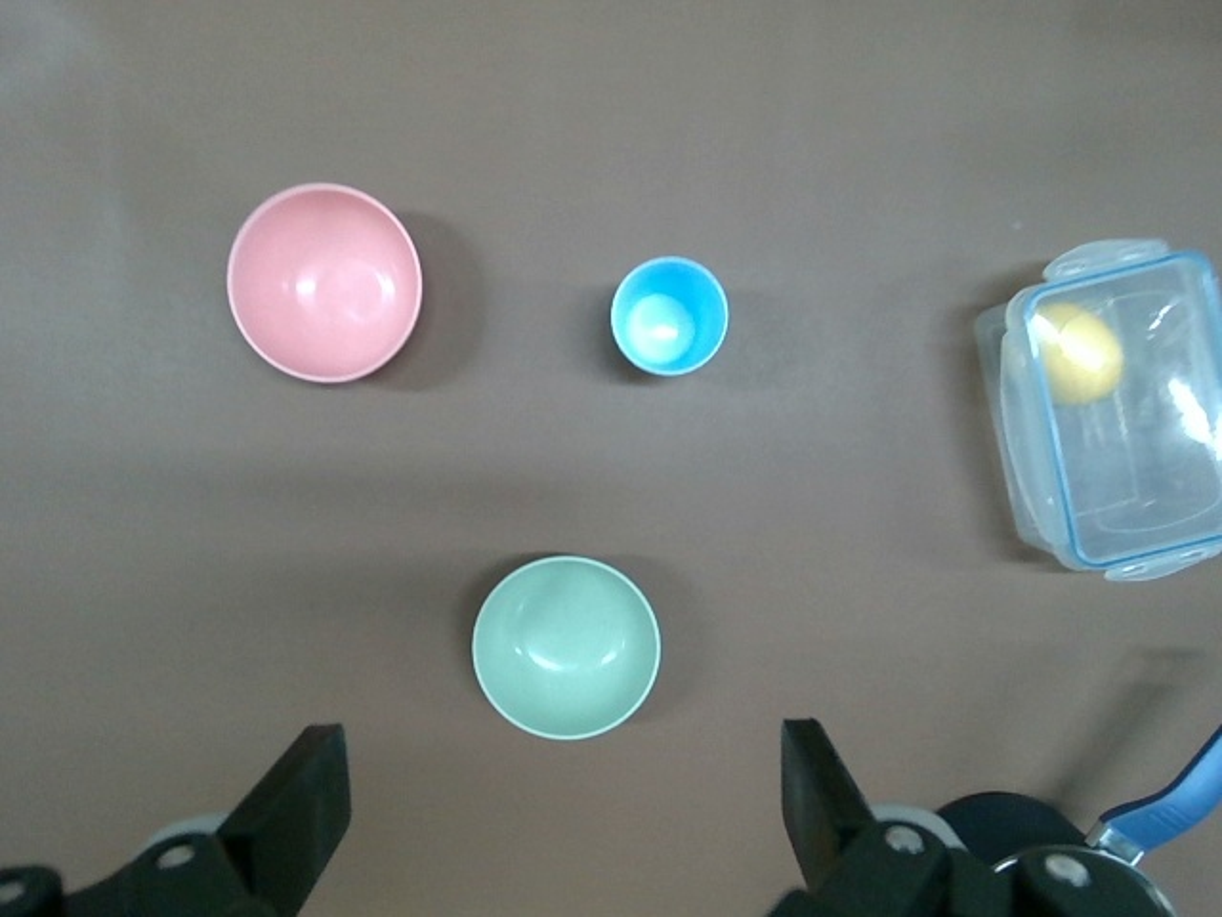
Operator: Judging by the image, which way, down or up, should the blue bowl at column 669, row 306 go to reach the green bowl at column 566, row 648? Return JSON.
Robot: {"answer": "down"}
Operator: Is the green bowl at column 566, row 648 broader than 11 inches? Return JSON.
Robot: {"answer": false}
